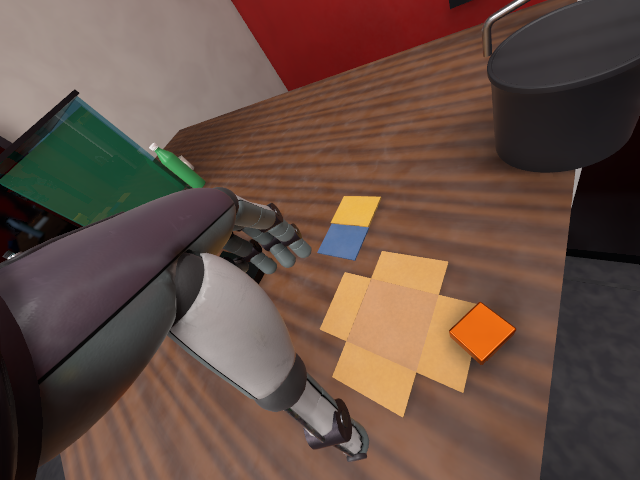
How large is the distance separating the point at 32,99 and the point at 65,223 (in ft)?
3.027

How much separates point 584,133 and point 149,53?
3.261 metres

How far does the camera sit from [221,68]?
296.6 cm

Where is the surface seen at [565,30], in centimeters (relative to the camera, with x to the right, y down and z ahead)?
(34.3, -29.3, 36.7)

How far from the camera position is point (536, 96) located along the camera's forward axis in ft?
1.144

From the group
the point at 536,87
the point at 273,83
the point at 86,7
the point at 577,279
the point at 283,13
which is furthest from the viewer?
the point at 273,83

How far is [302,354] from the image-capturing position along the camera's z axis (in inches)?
18.94

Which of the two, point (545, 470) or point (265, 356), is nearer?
point (265, 356)

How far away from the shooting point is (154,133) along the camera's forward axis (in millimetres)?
2549

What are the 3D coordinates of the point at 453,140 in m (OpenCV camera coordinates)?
(0.292, -0.218, 0.575)

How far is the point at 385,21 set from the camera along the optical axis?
249.4 centimetres

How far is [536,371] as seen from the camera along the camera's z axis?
0.313m

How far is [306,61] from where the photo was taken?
3205mm

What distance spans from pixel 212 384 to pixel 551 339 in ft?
1.918

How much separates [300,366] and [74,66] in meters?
3.113

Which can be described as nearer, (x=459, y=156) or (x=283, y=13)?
(x=459, y=156)

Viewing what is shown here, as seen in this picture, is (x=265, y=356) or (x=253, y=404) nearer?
(x=265, y=356)

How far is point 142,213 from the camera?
3.14 inches

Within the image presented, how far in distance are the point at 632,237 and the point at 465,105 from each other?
917 mm

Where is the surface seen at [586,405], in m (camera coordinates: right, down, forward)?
(0.849, 0.527, 0.837)

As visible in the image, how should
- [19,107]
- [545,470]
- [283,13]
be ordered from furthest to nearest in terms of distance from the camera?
[283,13], [19,107], [545,470]

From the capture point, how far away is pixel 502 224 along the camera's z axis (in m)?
0.425

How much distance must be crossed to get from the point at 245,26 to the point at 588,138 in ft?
12.670
